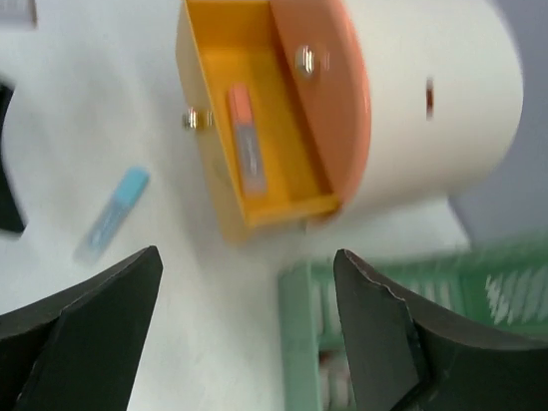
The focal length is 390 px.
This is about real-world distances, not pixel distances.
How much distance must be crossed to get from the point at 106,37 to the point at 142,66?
0.059m

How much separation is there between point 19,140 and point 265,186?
29.7 cm

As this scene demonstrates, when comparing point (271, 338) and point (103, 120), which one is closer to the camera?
point (271, 338)

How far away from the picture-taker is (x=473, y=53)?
296 mm

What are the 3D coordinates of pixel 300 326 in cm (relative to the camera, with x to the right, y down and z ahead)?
(2.6, 11.9, 38.0)

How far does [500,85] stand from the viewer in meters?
0.311

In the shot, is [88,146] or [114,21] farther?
[114,21]

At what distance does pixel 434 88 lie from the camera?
28.2 centimetres

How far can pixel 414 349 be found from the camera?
74 mm

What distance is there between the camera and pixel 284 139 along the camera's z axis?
13.72 inches

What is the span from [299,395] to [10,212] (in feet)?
0.983

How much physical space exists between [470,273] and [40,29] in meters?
0.615

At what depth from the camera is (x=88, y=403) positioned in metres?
0.088

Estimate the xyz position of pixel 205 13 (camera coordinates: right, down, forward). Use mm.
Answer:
(-59, -164, 333)

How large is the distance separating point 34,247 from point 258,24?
31.1 cm

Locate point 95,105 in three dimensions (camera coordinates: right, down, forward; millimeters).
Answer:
(-211, -119, 457)

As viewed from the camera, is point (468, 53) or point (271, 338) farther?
point (271, 338)

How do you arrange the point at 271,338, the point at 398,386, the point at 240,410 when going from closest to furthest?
the point at 398,386 → the point at 240,410 → the point at 271,338

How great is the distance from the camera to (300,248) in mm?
468

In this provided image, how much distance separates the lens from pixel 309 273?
38.4 centimetres

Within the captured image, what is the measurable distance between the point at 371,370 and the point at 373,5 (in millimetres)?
253

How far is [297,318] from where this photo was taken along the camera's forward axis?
38.9 centimetres

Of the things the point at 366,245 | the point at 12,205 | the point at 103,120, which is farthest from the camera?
the point at 366,245
